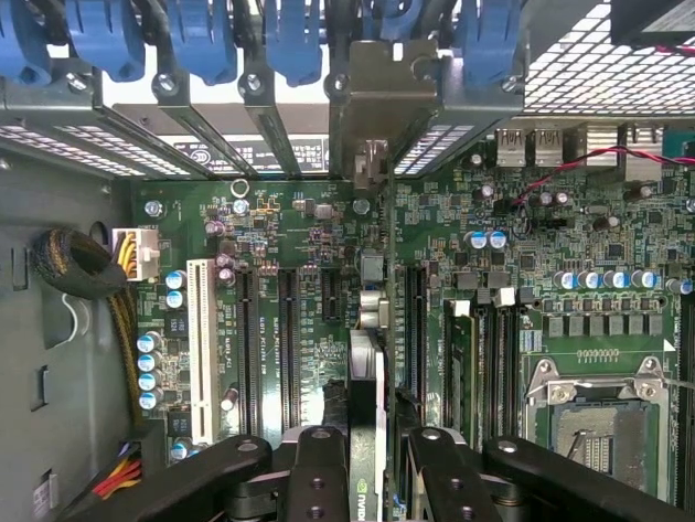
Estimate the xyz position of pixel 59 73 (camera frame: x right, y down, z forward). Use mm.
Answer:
(-66, -43, 99)

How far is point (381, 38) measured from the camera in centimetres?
9.9

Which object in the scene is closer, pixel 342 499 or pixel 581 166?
pixel 342 499

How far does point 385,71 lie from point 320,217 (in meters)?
0.114

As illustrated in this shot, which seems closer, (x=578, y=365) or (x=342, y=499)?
(x=342, y=499)

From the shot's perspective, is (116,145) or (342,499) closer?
(342,499)

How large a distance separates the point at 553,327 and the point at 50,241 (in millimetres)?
221

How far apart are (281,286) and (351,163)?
7.0cm

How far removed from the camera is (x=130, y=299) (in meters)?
0.205

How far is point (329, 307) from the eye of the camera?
0.212m

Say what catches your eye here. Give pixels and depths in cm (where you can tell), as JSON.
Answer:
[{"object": "gpu", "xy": [369, 393]}, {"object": "motherboard", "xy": [317, 217], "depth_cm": 21.3}]

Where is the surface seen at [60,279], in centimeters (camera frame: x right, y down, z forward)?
(-9.8, 0.6, 14.7)

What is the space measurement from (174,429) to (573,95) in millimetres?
225

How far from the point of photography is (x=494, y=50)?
0.303 feet

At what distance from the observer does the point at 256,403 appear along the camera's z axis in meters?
0.213

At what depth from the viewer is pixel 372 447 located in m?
0.133

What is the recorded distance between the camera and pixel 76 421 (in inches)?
6.79

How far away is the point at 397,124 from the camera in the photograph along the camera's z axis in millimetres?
125
